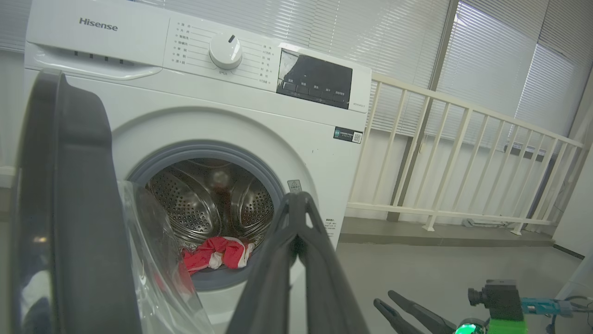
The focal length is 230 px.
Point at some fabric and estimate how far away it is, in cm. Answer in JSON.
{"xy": [223, 249], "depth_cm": 58.2}
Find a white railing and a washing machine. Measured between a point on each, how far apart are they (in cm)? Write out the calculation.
White railing: at (511, 210), depth ≈ 185.9 cm
Washing machine: at (221, 99), depth ≈ 39.8 cm
Difference in the image plane ≈ 205.0 cm
Depth difference = 185.9 - 39.8 = 146.1 cm
Straight-line distance = √(difference in the image plane² + depth difference²) = √(205.0² + 146.1²) = 251.7 cm
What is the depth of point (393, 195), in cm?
167.6
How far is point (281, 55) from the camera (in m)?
0.423
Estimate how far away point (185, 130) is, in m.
0.404
